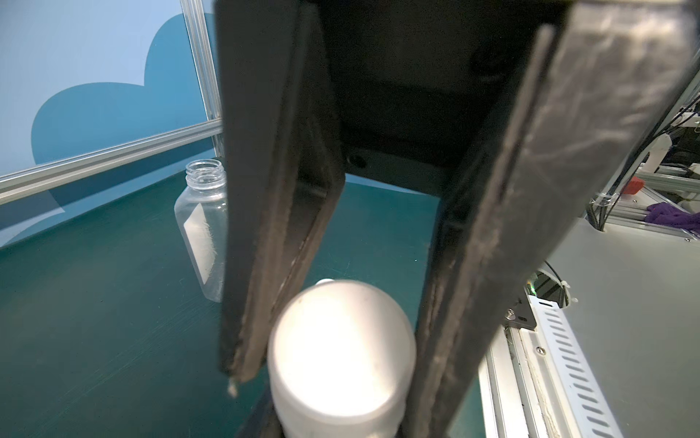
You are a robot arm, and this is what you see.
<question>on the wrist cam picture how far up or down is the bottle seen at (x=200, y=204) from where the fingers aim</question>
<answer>6mm up</answer>
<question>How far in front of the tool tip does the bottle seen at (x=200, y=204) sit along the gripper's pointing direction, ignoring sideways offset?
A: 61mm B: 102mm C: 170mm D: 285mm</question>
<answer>C</answer>
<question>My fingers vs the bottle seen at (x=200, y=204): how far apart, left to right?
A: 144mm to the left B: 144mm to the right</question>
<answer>A</answer>
